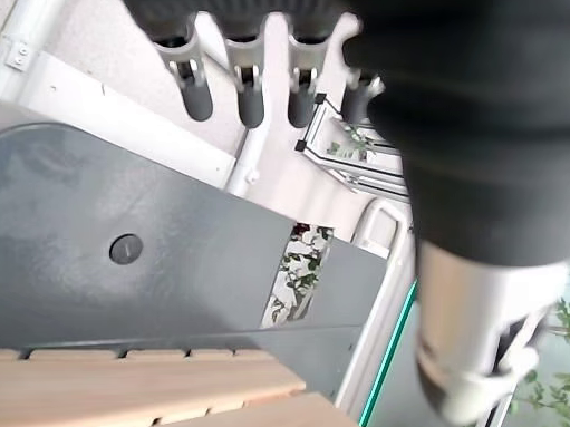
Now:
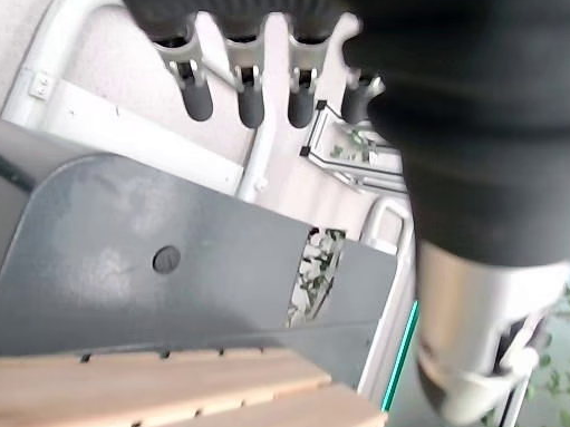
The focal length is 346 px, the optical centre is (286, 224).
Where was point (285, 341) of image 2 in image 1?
[261, 343]
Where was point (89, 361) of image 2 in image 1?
[29, 358]
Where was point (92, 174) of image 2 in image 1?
[36, 146]
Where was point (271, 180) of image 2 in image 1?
[264, 173]
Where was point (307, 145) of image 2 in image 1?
[303, 139]
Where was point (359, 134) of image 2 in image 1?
[358, 131]
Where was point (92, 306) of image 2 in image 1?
[33, 295]
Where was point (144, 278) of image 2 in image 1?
[98, 267]
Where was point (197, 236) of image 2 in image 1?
[165, 225]
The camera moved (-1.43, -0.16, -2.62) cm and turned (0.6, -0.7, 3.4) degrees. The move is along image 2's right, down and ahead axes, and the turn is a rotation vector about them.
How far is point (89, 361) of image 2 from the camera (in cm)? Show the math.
Match in image 1: (29, 358)
Lens distortion: small
Without the rotation = (29, 358) rotated by (-0.6, 0.7, -3.4) degrees = (43, 376)
Shift in x = 43 - 89 = -46 px
Pixels from centre = 43 - 286 = -243 px
Depth = (focal length * move right - pixels from centre * move ahead) / shift = (346 * (-1.43) - (-243) * (-2.62)) / (-46) = (-494.78 - 636.66) / (-46) = -1131.44 / (-46) = 24.6 cm
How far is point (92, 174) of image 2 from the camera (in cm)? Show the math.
Match in image 1: (36, 146)
Lens distortion: small
Without the rotation = (36, 146) rotated by (-0.6, 0.7, -3.4) degrees = (39, 165)
Shift in x = 39 - 92 = -53 px
Pixels from centre = 39 - 286 = -247 px
Depth = (focal length * move right - pixels from centre * move ahead) / shift = (346 * (-1.43) - (-247) * (-2.62)) / (-53) = (-494.78 - 647.14) / (-53) = -1141.92 / (-53) = 21.5 cm
